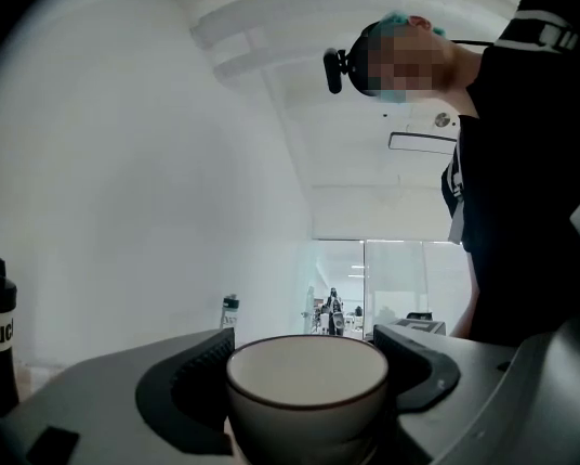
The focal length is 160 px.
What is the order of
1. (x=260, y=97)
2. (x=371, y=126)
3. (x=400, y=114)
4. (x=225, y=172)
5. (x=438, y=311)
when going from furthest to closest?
(x=438, y=311) > (x=371, y=126) > (x=400, y=114) > (x=260, y=97) > (x=225, y=172)

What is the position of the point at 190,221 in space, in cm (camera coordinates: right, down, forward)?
(-35.5, -4.2, 54.8)

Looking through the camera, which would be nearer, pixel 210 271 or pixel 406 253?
pixel 210 271

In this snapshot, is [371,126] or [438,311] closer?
[371,126]

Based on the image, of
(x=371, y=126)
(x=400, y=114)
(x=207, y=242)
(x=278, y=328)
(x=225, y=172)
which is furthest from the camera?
(x=371, y=126)

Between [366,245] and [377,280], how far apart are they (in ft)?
2.165

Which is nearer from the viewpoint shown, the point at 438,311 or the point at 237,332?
the point at 237,332

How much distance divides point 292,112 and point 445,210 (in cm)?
301.3

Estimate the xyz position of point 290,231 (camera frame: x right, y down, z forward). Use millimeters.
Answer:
(4, -12, 1657)

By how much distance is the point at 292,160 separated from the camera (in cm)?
178.1

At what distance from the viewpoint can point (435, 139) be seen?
1.210 m

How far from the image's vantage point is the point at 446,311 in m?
1.961

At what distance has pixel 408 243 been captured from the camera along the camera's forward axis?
8.144ft

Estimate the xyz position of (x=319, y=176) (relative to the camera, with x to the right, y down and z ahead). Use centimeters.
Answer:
(47.9, -93.8, 260.9)

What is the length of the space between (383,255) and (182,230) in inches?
115.98

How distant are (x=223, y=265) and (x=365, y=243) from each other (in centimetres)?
262.4

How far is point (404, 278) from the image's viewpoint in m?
2.400

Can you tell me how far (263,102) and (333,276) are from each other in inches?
112.61

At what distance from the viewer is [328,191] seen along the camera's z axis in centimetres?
278.2

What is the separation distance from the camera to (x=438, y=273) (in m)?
2.165

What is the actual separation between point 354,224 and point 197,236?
2.582 metres

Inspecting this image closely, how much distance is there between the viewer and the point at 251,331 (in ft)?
2.876

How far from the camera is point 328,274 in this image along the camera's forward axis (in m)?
3.023
